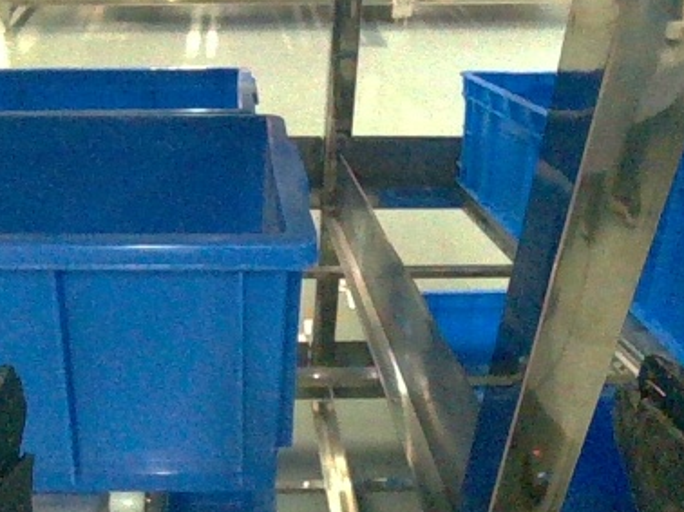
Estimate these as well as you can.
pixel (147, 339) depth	15.6 inches
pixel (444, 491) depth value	20.9 inches
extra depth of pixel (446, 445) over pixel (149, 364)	4.9 inches
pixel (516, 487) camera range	14.9 inches
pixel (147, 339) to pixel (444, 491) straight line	9.9 inches
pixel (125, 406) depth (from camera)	16.4 inches
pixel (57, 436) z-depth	16.5 inches
